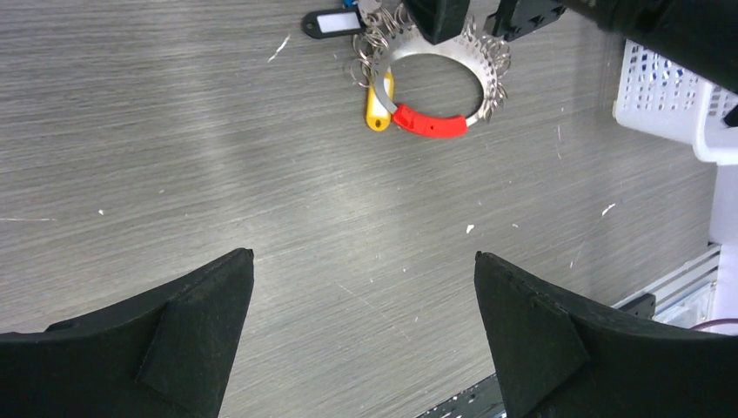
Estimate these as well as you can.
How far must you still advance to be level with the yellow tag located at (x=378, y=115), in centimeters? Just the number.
17
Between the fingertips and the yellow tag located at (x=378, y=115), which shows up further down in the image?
the fingertips
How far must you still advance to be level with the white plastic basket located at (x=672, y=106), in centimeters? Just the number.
23
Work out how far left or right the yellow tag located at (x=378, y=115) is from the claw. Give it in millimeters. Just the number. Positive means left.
-10
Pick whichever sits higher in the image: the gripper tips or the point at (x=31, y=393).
the gripper tips
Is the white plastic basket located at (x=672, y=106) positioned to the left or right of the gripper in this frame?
right
